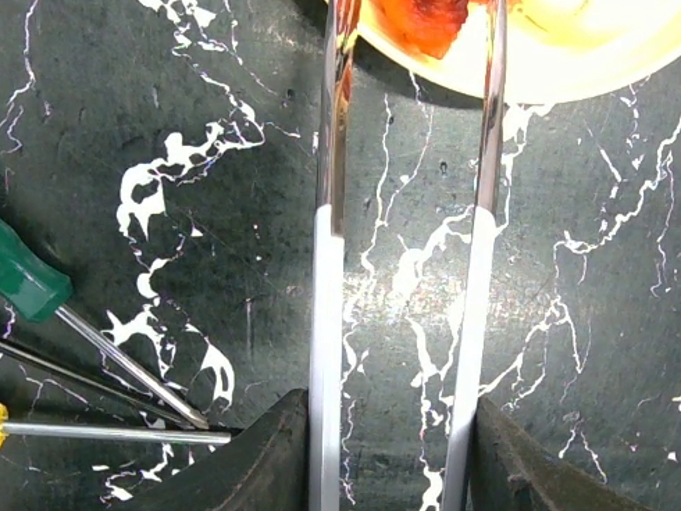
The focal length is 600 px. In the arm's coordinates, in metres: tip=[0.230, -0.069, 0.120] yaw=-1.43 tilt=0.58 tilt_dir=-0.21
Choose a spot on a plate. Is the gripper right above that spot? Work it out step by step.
Plate: pixel (563, 70)
Spot straight below the gripper: (335, 293)
Offset right in the image ~ 0.082 m
Offset up in the image ~ 0.084 m
Image right, in the arm's axes = (cos(yaw), sin(yaw)) = (cos(-1.43), sin(-1.43)) = (0.140, -0.990)
Image up, in the arm's axes = (-sin(yaw), cos(yaw)) = (0.990, 0.140)
Move = offset right * image right + offset up * image up = 0.082 * (0.140, -0.990) + 0.084 * (0.990, 0.140) = (0.095, -0.069) m
Goal = tip + move = (0.230, -0.069) + (0.095, -0.069) = (0.325, -0.138) m
Length of the move = sqrt(0.095**2 + (-0.069)**2) = 0.117 m
Lined up (within 0.02 m)? 0.117 >= 0.02, so no
